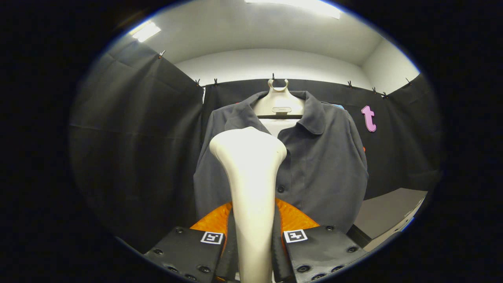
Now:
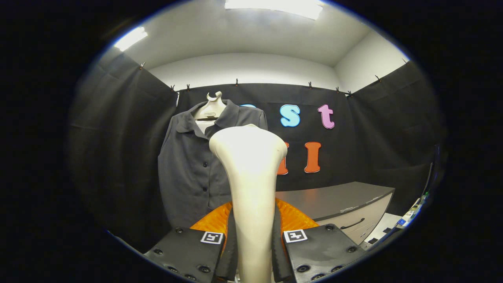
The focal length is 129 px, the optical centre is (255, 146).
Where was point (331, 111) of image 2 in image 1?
[372, 113]
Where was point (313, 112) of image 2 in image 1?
[357, 113]
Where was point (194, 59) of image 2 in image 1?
[218, 55]
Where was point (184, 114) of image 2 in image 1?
[235, 109]
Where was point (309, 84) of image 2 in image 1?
[348, 83]
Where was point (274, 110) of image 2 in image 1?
hidden
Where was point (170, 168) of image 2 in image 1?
[217, 193]
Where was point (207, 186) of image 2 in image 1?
hidden
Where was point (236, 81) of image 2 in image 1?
[273, 76]
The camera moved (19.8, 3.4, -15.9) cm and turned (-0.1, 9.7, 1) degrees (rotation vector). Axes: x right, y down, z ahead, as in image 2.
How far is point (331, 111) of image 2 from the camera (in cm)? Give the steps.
In image 1: (372, 113)
Lens distortion: too large to triangulate
Depth by eye ≈ 123.2 cm
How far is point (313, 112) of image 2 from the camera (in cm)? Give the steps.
In image 1: (357, 113)
Lens distortion: too large to triangulate
Depth by eye ≈ 123.5 cm
